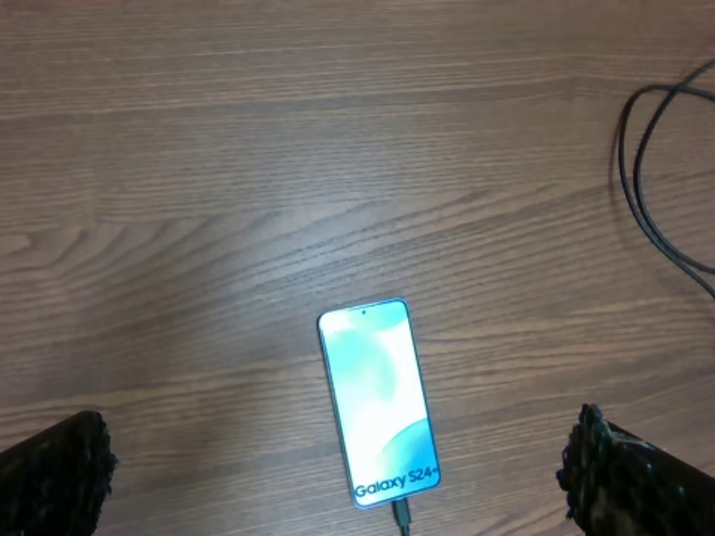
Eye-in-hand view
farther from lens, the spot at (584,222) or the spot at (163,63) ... The spot at (584,222).
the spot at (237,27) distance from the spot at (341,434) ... 34 cm.
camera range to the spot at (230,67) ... 39 cm.
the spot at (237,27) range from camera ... 40 cm.
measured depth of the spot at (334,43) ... 42 cm.
